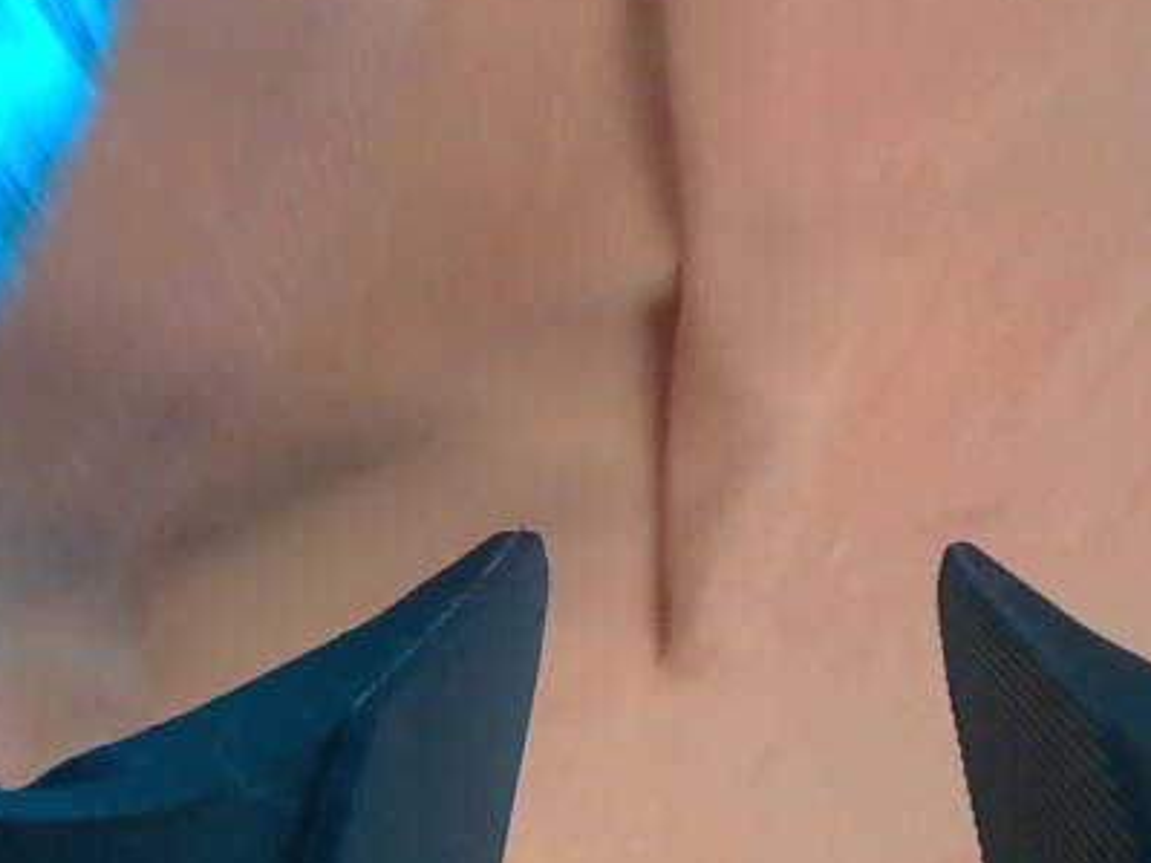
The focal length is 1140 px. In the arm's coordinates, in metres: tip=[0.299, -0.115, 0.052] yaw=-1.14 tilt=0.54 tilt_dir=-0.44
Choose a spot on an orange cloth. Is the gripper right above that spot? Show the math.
Orange cloth: pixel (760, 165)
Spot straight below the gripper: (633, 428)
Gap right in the image ≈ 0.021 m
Gap up in the image ≈ 0.040 m
Image right, in the arm's axes = (cos(yaw), sin(yaw)) = (cos(-1.14), sin(-1.14)) = (0.418, -0.909)
Image up, in the arm's axes = (-sin(yaw), cos(yaw)) = (0.909, 0.418)
Move = gap right * image right + gap up * image up = 0.021 * (0.418, -0.909) + 0.040 * (0.909, 0.418) = (0.045, -0.002) m
New position = tip + move = (0.299, -0.115) + (0.045, -0.002) = (0.344, -0.117) m
Distance to move = sqrt(0.045^2 + (-0.002)^2) = 0.045 m
Lined up (within 0.02 m)? 0.045 >= 0.02, so no
